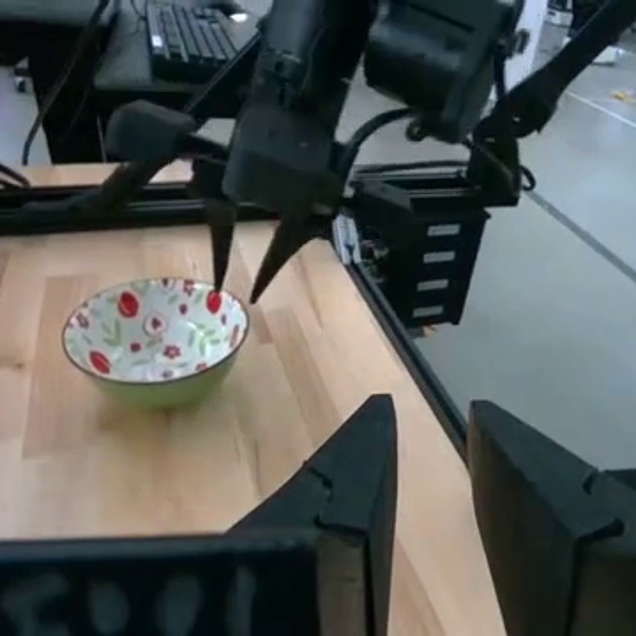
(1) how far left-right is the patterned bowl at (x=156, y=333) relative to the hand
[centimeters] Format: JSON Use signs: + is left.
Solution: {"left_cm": 18.6}
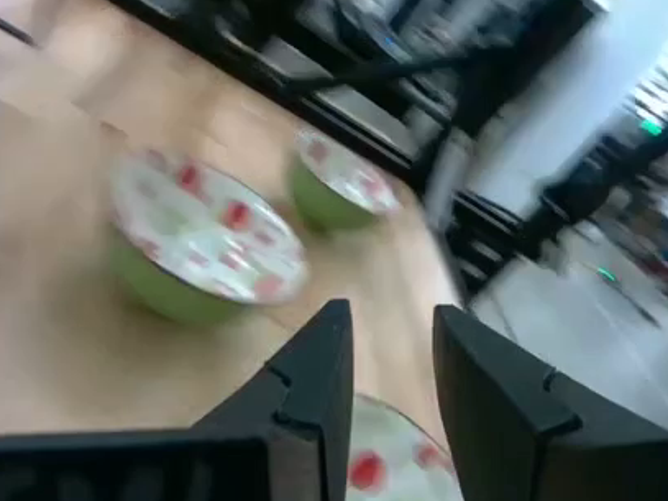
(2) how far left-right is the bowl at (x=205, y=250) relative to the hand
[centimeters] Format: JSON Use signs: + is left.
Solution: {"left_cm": 10.3}
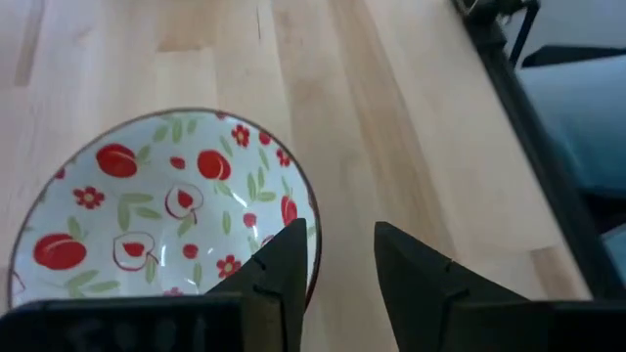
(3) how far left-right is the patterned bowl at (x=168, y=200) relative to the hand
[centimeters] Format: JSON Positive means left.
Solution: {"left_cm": 9.0}
